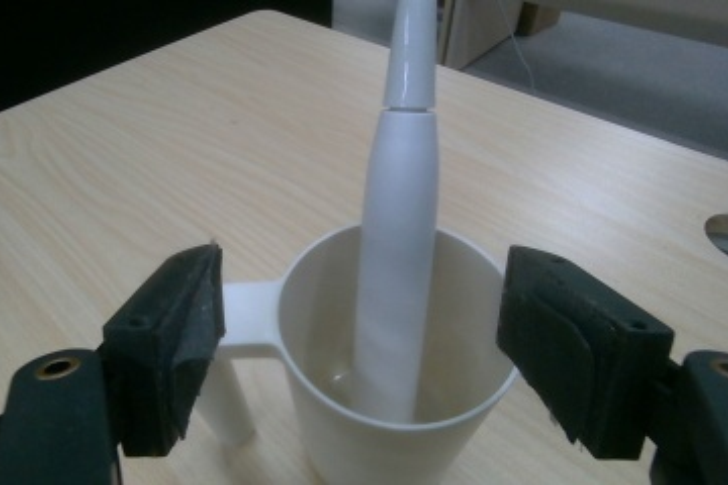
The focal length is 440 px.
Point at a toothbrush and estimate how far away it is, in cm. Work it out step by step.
Position in the image: (399, 251)
Edge pixels: (365, 206), (435, 213)
Size in pixels = √((435 - 365)² + (213 - 206)²) = 70 px
Physical size ≈ 2.2 cm
Distance from the camera = focal length · physical size / size in pixels = 440 · 2.2 / 70 = 13.8 cm
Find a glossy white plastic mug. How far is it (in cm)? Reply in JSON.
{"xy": [389, 451], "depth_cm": 12.2}
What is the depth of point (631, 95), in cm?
164.6
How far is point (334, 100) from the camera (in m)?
0.41
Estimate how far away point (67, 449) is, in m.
0.05
